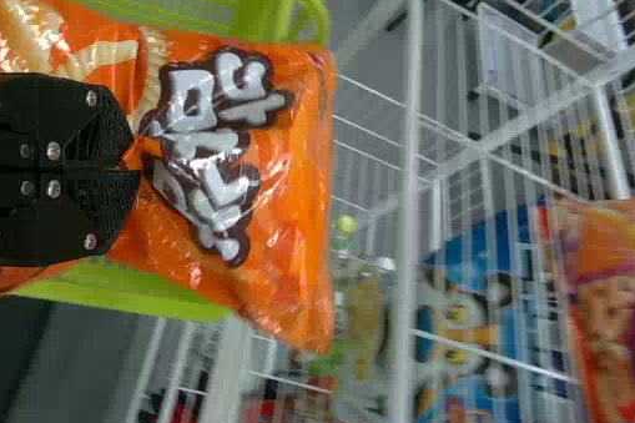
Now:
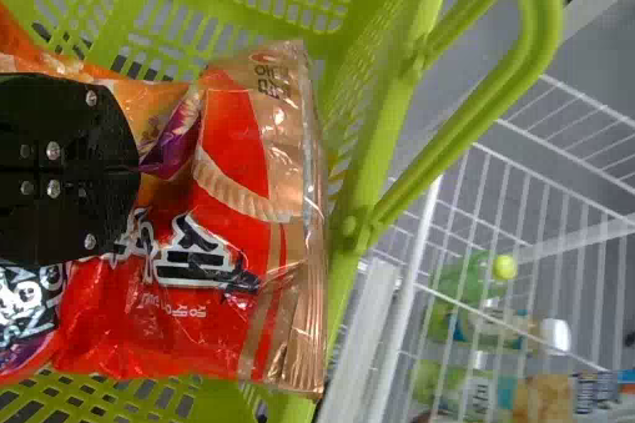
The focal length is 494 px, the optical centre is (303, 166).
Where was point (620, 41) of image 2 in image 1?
[439, 54]
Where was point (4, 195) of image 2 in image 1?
on the gripper
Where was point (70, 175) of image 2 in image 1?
on the gripper
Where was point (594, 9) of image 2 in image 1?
[367, 34]
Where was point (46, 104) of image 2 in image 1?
on the gripper
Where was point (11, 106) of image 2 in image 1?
on the gripper
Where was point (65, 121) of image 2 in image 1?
on the gripper
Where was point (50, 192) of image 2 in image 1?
on the gripper
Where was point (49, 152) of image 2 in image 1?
on the gripper
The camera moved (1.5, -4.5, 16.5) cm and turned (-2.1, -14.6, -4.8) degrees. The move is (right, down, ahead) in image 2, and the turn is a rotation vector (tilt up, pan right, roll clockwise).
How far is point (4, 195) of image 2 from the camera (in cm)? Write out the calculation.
Match in image 1: it moves with the camera, so can't triangulate
Depth by eye ≈ 12.2 cm
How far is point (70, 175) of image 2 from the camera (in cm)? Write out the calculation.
Match in image 1: it moves with the camera, so can't triangulate
Depth by eye ≈ 14.1 cm
